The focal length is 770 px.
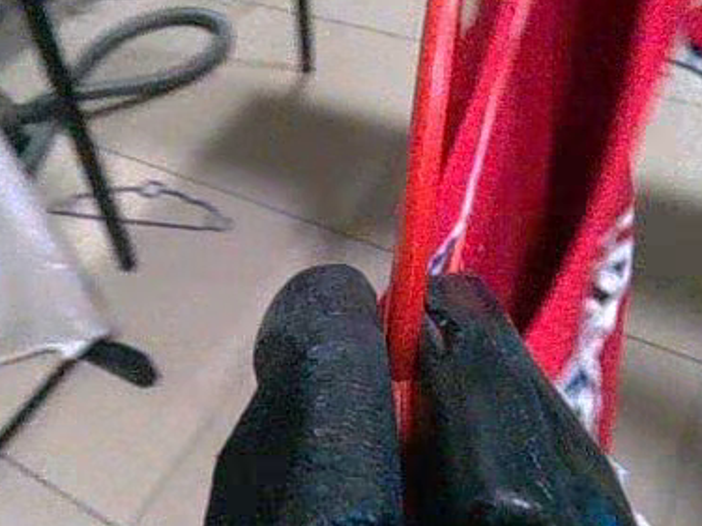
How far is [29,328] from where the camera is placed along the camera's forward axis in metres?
0.980

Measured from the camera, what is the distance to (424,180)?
75 mm

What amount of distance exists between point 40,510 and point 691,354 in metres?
0.860

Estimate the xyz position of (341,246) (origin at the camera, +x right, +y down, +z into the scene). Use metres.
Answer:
(-0.015, -0.026, 1.158)

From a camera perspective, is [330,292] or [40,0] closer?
[330,292]

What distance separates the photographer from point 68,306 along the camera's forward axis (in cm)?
96.3

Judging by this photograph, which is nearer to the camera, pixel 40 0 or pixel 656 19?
pixel 656 19

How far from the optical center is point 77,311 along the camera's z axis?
97.7cm

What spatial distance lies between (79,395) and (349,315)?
1.029 meters

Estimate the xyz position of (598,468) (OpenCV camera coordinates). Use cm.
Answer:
(2.1, 1.8, 6.6)

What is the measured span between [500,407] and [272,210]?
116.2 cm

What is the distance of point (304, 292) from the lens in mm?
84

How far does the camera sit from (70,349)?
1020 millimetres

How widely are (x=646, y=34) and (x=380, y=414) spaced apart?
0.206m

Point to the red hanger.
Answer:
(438, 77)

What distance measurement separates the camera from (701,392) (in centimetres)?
98.3

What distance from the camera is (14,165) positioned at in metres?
0.807
